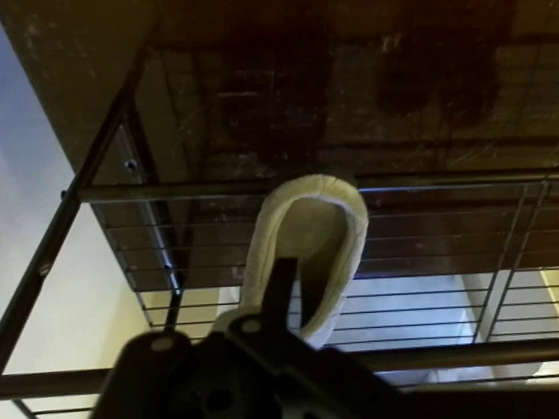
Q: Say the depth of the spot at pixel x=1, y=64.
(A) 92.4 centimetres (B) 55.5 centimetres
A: (A)
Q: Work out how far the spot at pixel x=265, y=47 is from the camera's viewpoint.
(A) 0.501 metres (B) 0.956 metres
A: (A)
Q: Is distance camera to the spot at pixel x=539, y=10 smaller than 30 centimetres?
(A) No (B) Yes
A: (A)
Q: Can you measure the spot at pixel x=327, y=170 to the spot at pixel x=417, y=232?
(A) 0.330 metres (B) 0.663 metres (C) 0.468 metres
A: (A)
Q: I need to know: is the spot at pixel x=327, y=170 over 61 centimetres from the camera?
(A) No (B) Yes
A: (A)
